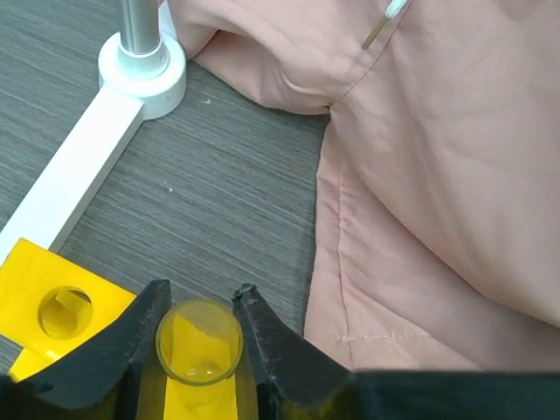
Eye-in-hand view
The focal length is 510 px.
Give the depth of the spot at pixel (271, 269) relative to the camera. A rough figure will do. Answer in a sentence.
Measured from the camera, the spot at pixel (271, 269) is 307mm away.
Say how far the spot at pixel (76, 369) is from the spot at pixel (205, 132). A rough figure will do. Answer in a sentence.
The estimated distance from the spot at pixel (205, 132) to the spot at pixel (76, 369) is 274mm.
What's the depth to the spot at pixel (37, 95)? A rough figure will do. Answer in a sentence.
From the lens, the spot at pixel (37, 95) is about 332mm away.
